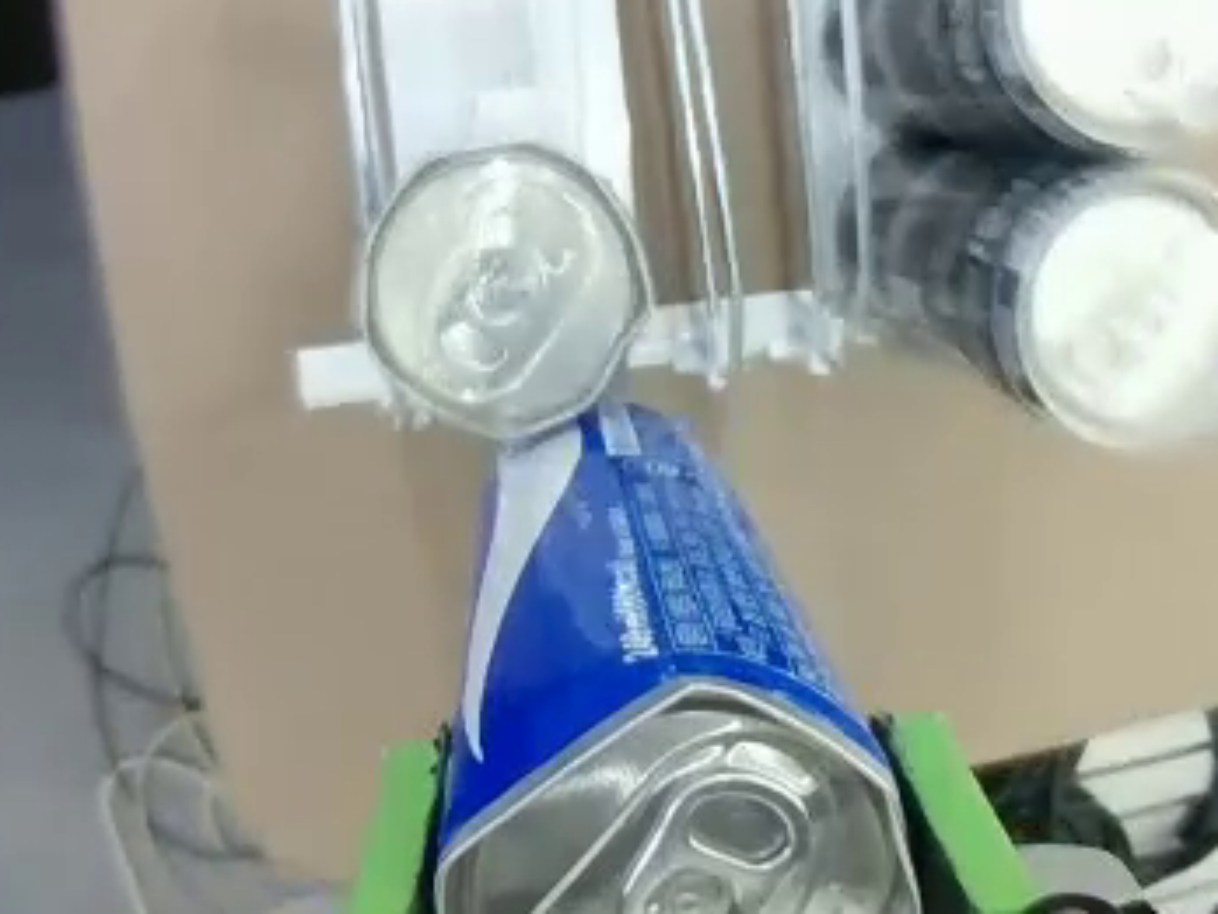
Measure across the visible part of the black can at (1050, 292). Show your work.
True size ≈ 4.7 cm
Edge pixels: (1039, 406), (1064, 162)
Size in pixels = √((1064 - 1039)² + (406 - 162)²) = 245 px
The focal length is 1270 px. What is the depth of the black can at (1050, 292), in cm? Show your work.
Distance from the camera = focal length × true size / size in pixels = 1270 × 4.7 / 245 = 24.4 cm
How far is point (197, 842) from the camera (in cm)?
136.5
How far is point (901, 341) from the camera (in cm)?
33.9
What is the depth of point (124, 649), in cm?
131.2
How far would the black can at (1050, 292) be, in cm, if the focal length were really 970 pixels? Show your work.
Distance from the camera = focal length × true size / size in pixels = 970 × 4.7 / 245 = 18.6 cm
